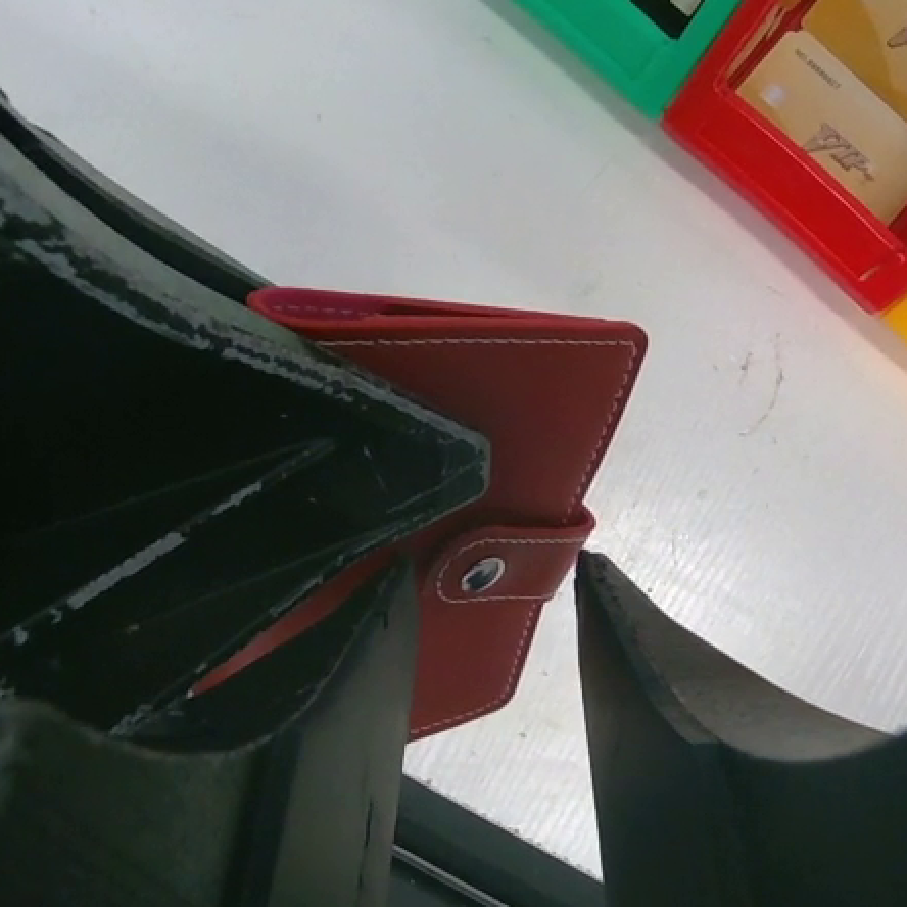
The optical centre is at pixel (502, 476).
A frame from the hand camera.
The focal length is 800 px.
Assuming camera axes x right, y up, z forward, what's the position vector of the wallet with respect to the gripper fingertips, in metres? (0.008, 0.034, -0.008)
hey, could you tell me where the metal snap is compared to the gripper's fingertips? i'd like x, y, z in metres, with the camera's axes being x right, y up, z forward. (-0.001, -0.001, 0.010)
